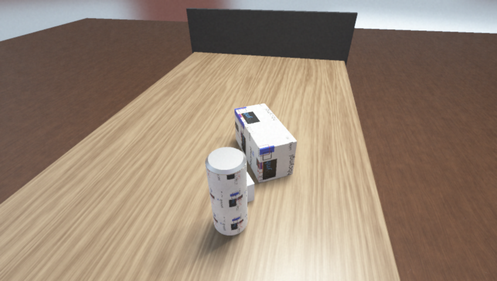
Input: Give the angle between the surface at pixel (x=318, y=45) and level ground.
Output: 90 deg
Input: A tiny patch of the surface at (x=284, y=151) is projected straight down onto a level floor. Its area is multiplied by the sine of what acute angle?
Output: 0 deg
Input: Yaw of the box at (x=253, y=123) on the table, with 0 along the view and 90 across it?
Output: 19 deg
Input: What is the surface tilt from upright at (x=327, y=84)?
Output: 90 deg
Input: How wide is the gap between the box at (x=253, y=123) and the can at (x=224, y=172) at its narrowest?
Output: 2.8 inches
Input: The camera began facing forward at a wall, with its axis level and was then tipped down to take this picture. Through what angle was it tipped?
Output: 36 deg
